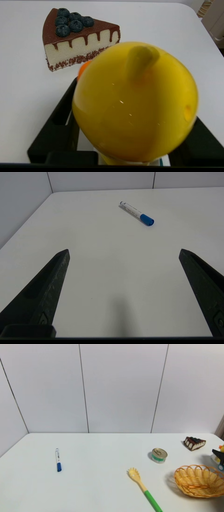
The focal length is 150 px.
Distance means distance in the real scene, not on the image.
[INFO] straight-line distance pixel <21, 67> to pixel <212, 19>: 1.41 meters
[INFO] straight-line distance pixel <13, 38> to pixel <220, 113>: 0.30 meters
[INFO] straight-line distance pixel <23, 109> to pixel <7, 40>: 0.12 meters
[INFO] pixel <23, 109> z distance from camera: 0.16 meters
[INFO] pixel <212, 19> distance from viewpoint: 1.18 meters
